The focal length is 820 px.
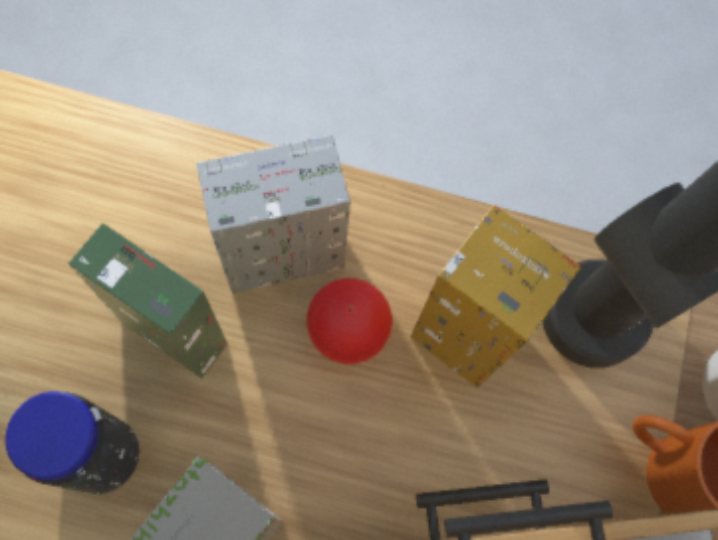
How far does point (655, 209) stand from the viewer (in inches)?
21.55

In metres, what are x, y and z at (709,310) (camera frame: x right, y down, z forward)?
(0.318, 0.037, 0.746)

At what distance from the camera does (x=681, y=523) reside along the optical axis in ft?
1.85

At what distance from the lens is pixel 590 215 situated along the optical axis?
1624 mm

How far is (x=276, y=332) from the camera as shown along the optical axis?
0.72 meters

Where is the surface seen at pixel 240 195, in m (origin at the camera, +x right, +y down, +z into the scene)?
(-0.085, -0.054, 0.592)

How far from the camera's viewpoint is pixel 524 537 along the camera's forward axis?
0.56 metres

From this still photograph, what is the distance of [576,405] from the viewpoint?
71.2cm

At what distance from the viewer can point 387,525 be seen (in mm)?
674

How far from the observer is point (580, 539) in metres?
0.56

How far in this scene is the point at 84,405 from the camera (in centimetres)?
55.2
